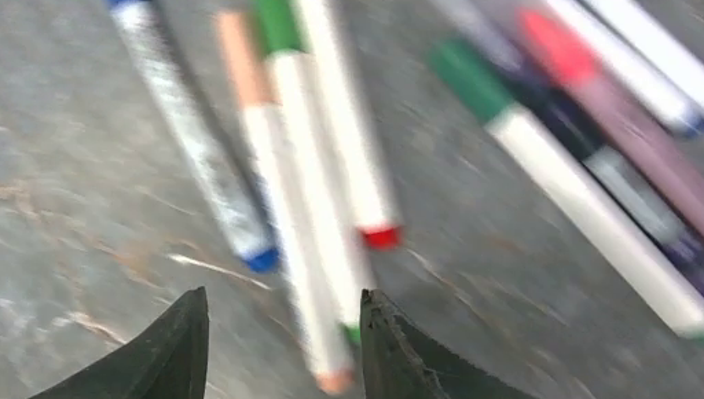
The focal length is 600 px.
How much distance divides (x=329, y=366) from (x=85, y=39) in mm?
133

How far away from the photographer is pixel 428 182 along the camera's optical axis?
0.637 ft

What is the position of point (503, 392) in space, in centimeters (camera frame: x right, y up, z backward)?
(2.1, -2.7, -8.5)

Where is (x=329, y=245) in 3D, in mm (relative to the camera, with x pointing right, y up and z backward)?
(-7, -15, -187)

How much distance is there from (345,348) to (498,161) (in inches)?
3.03

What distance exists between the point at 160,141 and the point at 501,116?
0.354 feet

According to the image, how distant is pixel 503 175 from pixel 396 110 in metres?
0.040

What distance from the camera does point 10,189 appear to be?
190 mm

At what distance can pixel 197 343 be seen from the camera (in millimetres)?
113

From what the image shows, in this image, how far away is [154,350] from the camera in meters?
0.097

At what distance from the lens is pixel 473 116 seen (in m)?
0.195

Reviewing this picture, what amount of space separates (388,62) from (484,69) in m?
0.030

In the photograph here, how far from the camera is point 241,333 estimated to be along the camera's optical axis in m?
0.192

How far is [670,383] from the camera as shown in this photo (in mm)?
197

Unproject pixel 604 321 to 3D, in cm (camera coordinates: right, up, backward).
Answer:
(8.0, -3.9, -19.6)

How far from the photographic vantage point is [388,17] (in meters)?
0.194

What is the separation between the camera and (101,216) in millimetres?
191

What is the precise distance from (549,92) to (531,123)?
1.0cm
